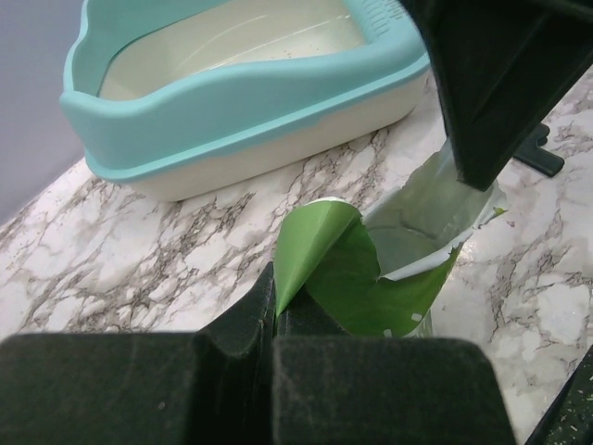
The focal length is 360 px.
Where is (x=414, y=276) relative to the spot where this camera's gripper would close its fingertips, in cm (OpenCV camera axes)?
(5.7, 0.3, 0.9)

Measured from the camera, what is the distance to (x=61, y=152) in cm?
60.9

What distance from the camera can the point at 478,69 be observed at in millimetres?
152

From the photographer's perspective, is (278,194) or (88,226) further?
(88,226)

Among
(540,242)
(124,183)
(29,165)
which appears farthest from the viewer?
(29,165)

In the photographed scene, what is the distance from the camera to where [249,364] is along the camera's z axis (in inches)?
1.98

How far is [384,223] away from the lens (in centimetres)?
18.2

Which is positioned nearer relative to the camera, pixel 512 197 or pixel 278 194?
pixel 512 197

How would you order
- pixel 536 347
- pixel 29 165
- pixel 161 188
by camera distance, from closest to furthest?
pixel 536 347 → pixel 161 188 → pixel 29 165

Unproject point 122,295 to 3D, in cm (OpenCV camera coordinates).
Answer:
(-22.3, 8.7, 45.7)

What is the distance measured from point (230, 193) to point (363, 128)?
195 mm

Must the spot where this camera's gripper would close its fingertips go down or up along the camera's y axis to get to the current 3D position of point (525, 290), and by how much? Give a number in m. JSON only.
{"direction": "down", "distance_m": 0.041}

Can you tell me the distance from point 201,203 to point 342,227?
16.38 inches

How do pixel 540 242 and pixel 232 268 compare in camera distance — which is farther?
pixel 232 268

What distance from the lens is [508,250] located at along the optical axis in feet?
1.18

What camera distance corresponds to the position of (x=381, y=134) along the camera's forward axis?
1.559 ft

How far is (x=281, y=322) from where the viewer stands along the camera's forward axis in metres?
0.09

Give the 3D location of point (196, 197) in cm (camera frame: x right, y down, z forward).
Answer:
(-14.2, -4.0, 50.5)

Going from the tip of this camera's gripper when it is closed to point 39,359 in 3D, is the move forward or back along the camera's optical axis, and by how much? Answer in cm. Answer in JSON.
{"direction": "back", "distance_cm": 11.6}

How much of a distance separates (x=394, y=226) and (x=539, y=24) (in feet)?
0.33

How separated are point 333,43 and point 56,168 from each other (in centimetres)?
51.4

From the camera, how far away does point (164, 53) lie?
603 millimetres

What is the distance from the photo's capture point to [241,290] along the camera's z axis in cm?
41.7

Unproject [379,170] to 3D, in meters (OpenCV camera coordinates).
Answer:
(0.099, -0.070, 0.448)

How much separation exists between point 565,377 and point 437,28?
30.3cm

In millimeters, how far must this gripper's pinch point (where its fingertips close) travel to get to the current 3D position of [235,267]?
294

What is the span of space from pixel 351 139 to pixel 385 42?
0.12 m
